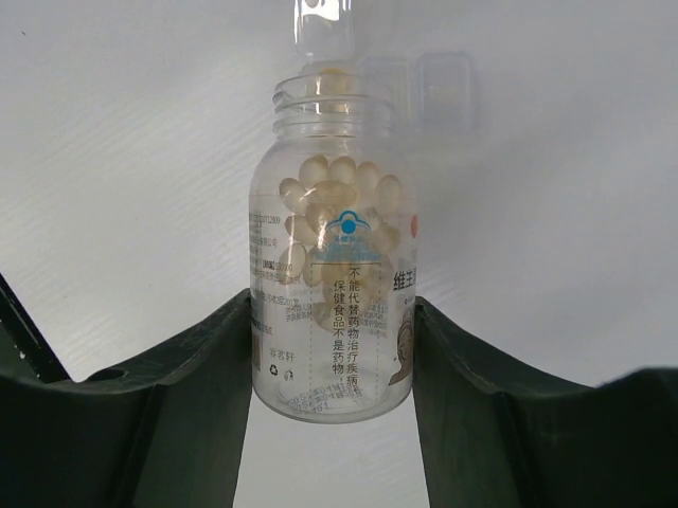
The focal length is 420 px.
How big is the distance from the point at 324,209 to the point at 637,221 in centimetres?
21.0

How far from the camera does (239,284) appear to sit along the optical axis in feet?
0.82

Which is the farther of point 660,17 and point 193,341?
point 660,17

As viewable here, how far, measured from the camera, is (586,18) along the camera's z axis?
0.22 m

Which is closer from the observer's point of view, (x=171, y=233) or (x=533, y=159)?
(x=533, y=159)

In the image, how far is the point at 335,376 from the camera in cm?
10.8

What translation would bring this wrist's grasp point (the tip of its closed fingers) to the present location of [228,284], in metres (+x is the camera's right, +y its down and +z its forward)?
(-0.065, 0.001, 0.103)

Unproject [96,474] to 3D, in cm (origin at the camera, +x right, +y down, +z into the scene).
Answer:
(-3.4, 3.1, 5.8)

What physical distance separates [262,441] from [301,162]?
0.22m

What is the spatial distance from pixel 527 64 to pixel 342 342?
197mm

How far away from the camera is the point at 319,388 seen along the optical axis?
108 millimetres

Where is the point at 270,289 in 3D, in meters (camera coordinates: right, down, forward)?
(-0.019, 0.010, 0.111)

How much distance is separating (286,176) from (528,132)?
0.567 ft

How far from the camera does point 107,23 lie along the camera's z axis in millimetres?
235

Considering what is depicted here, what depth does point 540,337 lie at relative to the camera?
0.794 ft

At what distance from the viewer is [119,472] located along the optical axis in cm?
6.2

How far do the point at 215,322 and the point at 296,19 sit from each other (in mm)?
187

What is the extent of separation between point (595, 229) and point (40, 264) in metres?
0.34

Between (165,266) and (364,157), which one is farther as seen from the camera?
(165,266)

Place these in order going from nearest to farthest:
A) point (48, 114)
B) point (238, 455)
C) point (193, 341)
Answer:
1. point (193, 341)
2. point (238, 455)
3. point (48, 114)

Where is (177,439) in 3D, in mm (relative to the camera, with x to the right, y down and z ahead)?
(-31, 35, 77)

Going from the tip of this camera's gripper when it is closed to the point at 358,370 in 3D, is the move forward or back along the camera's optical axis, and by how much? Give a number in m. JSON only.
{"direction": "back", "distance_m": 0.041}

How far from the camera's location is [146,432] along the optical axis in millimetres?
65

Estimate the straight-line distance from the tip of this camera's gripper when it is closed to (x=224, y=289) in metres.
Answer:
0.12

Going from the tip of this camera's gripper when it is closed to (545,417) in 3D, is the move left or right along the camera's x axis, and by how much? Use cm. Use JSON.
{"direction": "right", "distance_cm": 2.6}

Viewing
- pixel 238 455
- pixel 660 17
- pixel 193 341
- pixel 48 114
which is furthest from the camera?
pixel 48 114

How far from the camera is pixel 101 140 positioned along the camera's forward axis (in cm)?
24.5
